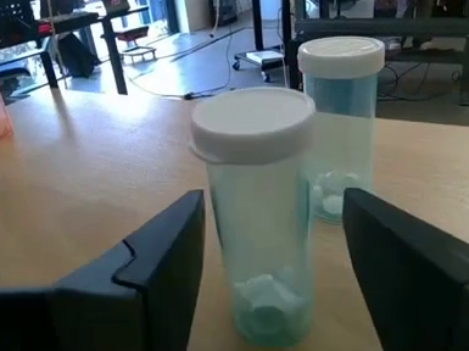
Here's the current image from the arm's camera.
Give the depth of the pale green medicine bottle at column 253, row 221 relative to the camera.
=> 8.4cm
How far must I translate sideways so my jaws align with the pale green medicine bottle at column 253, row 221?
=> Left: 0.8cm
